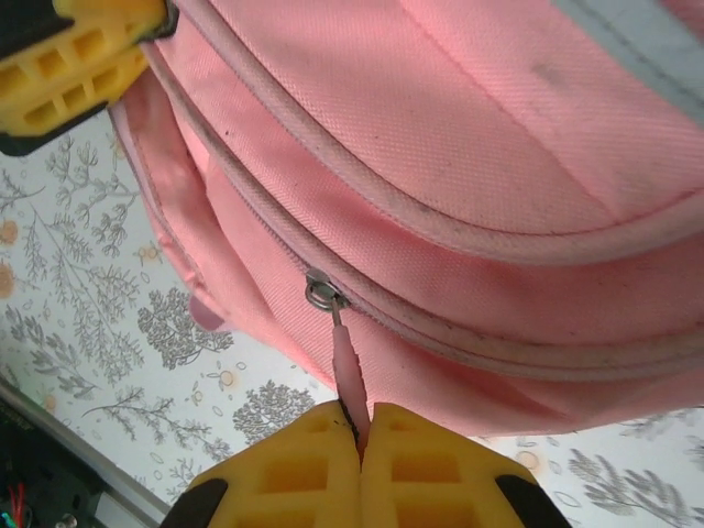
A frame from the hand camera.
(1) Camera distance of the point at <364, 166>, in centimetres? Number only.
Solution: 12.1
(2) what's the real distance the point at <77, 339> to the point at <364, 166>
Report lengths in centimetres. Number only.
Solution: 28.7
(3) Distance of the point at <77, 339> from the lens, in centimetres? Number only.
Solution: 30.7
